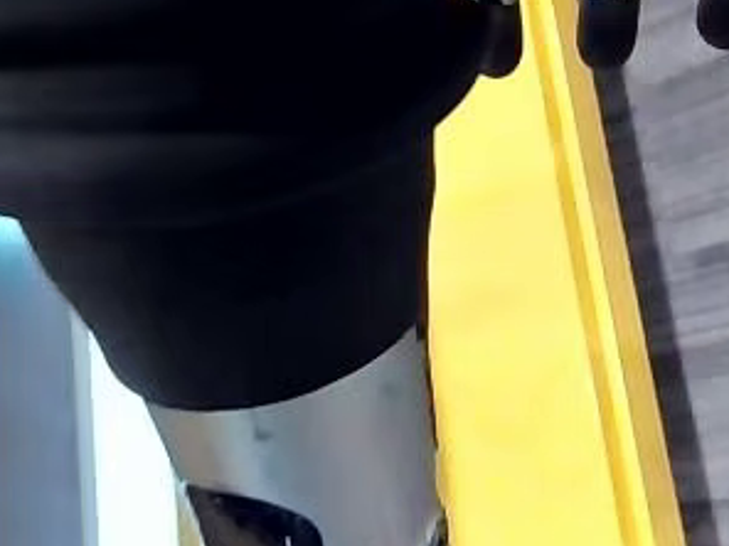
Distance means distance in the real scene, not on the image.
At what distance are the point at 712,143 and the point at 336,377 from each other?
2.141 feet

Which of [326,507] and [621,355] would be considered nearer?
[326,507]

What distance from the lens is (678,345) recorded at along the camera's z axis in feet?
2.097

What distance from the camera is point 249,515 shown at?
0.266 feet

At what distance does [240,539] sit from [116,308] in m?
0.030

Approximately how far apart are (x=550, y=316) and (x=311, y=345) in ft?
1.693

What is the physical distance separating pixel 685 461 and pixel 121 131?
2.187 feet

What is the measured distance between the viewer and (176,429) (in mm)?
77

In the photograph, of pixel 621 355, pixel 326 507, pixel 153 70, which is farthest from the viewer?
pixel 621 355

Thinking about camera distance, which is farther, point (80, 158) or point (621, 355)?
point (621, 355)

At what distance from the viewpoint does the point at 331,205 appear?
6.5cm

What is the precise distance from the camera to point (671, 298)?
25.51 inches

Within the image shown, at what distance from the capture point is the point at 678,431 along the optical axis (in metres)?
0.633

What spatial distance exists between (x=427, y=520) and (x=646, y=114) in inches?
26.22

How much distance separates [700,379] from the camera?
0.624 metres

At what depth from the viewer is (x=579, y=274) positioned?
56.0 cm

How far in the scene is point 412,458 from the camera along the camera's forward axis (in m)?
0.086

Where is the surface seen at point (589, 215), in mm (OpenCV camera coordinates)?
(185, -47, 586)

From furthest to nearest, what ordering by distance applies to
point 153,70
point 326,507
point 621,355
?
point 621,355
point 326,507
point 153,70

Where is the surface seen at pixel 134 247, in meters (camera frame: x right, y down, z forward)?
(-0.018, -0.002, 0.065)

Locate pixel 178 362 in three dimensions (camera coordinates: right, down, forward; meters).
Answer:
(-0.016, 0.008, 0.071)

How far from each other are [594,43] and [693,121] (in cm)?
54.1
